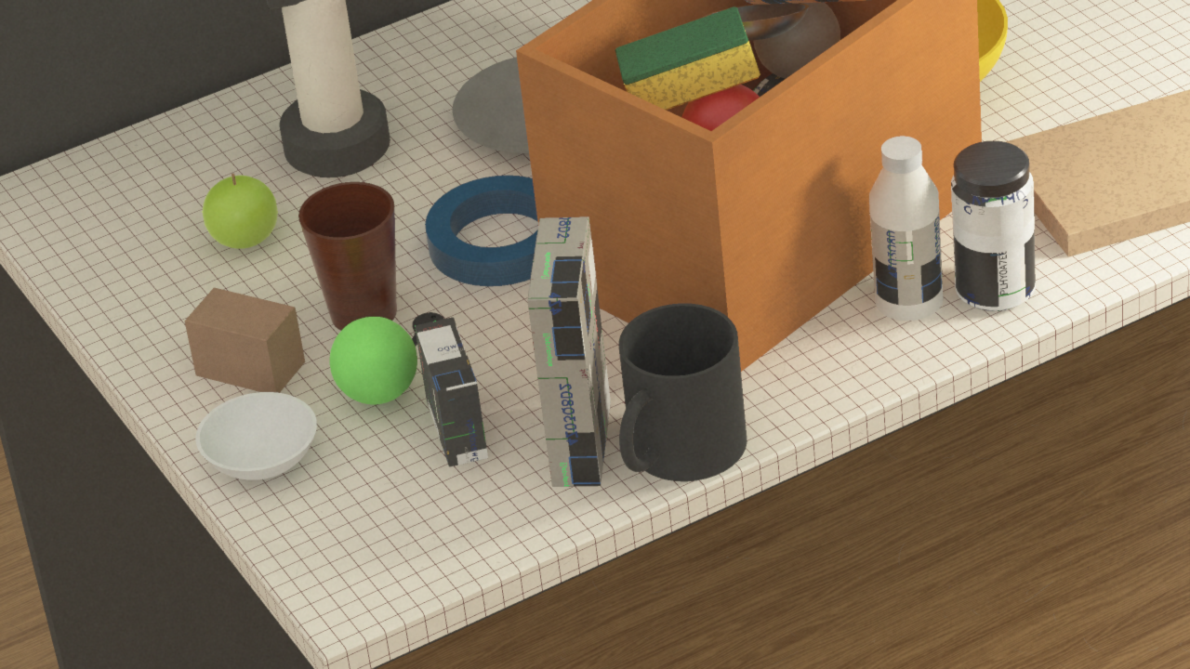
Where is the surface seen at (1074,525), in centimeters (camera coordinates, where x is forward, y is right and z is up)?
(371.0, 48.1, -19.2)

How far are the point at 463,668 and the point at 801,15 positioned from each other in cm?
100.6

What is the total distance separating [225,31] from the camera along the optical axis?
3.15 meters

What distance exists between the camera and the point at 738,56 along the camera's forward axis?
109.34 inches

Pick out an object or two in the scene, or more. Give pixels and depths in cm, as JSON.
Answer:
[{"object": "mug", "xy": [681, 393], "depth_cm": 266.1}, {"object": "bottle", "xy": [905, 234], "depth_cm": 278.4}]

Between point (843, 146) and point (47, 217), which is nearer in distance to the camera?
point (843, 146)

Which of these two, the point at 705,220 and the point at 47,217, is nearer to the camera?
the point at 705,220

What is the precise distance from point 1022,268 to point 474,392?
43.5cm

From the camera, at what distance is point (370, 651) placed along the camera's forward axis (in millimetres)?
2621

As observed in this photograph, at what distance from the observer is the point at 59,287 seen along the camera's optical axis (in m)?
2.97

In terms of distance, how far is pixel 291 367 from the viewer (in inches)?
112.06

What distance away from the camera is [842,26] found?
116.71 inches

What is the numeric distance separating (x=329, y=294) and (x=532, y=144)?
0.20 metres

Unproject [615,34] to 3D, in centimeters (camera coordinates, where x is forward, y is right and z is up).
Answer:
(284.8, 1.6, 23.1)

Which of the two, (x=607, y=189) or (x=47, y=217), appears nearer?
(x=607, y=189)

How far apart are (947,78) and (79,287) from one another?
0.71 metres

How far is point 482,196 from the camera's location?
2.98m

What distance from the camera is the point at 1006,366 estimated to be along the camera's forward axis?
2807 millimetres
